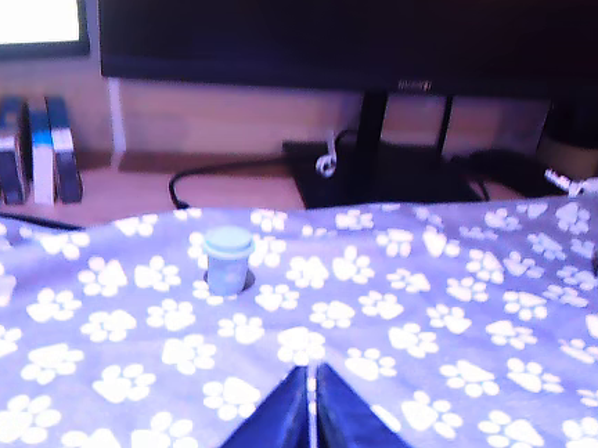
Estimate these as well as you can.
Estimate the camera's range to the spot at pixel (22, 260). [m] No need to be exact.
0.40 metres.
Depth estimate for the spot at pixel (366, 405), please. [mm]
Looks like 104 millimetres.
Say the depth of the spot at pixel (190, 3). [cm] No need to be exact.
It's roughly 50 centimetres from the lens.
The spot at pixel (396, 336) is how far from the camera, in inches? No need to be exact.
It's 16 inches away.
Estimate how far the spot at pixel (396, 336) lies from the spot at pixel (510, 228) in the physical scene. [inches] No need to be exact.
It comes to 8 inches.
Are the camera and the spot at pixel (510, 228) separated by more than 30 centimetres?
Yes
